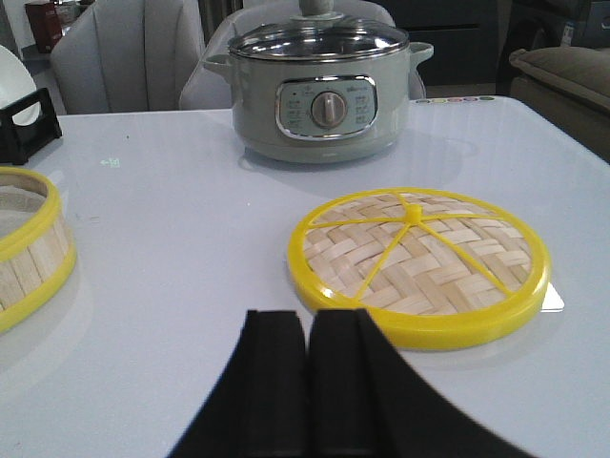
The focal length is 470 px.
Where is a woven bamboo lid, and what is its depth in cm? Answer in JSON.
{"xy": [448, 272], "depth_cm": 35.9}
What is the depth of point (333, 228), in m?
0.428
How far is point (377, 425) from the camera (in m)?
0.076
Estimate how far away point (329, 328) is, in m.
0.105
